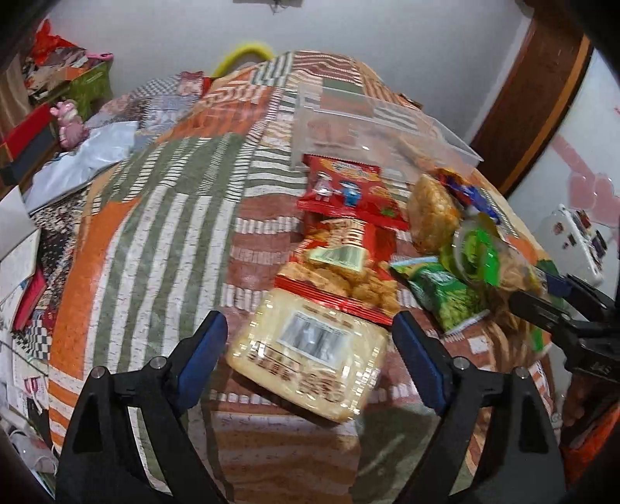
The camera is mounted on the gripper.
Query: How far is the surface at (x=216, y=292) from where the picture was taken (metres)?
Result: 0.16
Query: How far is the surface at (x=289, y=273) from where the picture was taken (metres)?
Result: 0.15
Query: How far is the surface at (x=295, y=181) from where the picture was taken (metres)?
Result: 0.25
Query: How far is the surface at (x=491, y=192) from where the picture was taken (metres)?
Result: 0.39
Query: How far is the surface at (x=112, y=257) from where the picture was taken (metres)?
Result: 0.14
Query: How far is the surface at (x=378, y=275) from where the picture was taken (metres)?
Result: 0.16
